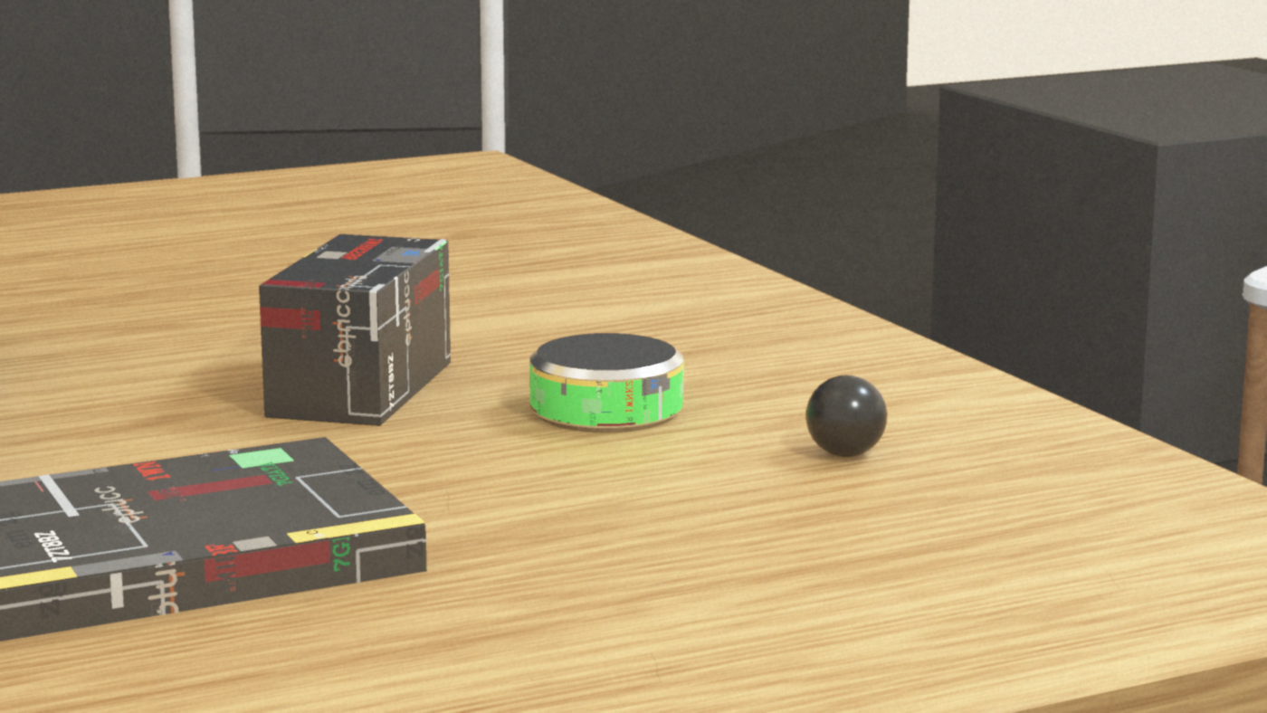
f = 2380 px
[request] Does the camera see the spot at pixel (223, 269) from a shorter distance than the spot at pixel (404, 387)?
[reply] No
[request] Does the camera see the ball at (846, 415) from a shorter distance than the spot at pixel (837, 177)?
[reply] Yes
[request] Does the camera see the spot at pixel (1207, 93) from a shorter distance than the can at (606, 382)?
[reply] No
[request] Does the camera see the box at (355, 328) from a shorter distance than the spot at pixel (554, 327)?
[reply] Yes
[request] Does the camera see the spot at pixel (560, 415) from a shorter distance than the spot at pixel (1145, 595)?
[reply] No
